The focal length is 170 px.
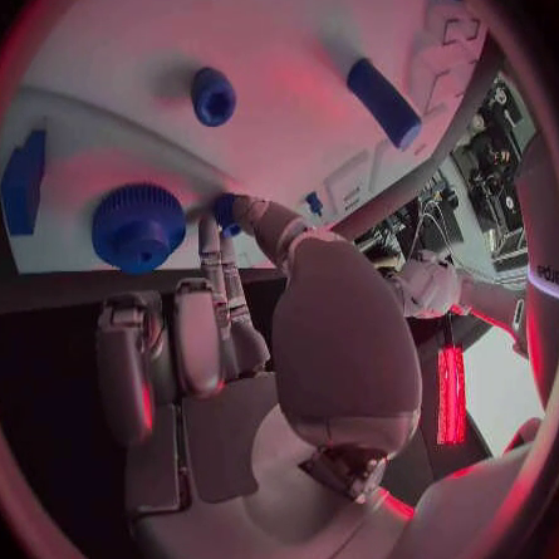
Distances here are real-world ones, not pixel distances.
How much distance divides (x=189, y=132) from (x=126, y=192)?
1.67 inches

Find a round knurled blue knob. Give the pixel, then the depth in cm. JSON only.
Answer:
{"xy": [137, 225], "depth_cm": 7.1}

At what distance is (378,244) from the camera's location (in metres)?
1.49

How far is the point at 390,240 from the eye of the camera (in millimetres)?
1356

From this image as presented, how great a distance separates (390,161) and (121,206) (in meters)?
0.27

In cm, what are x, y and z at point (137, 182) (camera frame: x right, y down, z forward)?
(-7.7, -4.3, 6.7)

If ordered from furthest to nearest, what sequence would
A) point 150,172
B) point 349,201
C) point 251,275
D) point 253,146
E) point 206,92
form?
point 251,275 → point 349,201 → point 253,146 → point 150,172 → point 206,92

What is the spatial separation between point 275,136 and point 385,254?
1814mm

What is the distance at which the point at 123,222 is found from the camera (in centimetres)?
6.6

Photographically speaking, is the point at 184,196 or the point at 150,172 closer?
the point at 150,172

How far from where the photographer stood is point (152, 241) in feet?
0.26

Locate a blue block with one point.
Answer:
(25, 181)

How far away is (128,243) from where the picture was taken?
0.224ft

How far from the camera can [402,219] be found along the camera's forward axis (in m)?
0.74

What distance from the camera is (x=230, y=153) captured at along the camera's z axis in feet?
0.29

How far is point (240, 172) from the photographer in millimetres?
108

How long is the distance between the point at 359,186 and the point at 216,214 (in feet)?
0.62

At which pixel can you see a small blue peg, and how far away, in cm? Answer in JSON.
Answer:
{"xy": [226, 210], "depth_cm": 11.5}

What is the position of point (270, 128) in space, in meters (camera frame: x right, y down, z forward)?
(-0.004, -0.071, 0.085)

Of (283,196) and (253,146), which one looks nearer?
(253,146)
